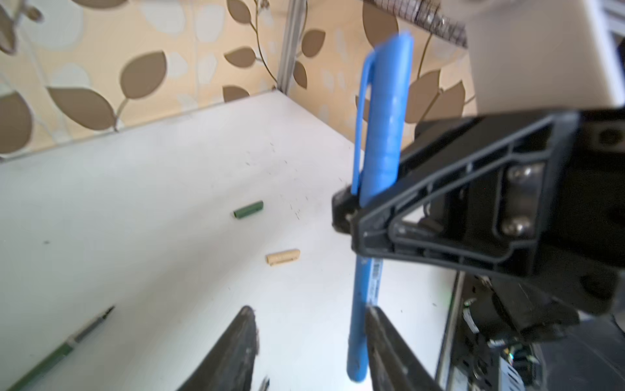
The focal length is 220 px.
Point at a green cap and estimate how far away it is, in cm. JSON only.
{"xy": [248, 209], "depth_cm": 40.4}
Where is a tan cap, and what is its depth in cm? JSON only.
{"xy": [282, 257], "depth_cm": 36.8}
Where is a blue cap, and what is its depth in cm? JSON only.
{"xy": [389, 101], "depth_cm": 7.7}
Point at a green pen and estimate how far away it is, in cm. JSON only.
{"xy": [60, 352], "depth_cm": 23.0}
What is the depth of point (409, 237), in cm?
8.4
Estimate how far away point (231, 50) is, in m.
0.58
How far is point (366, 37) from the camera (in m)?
0.59
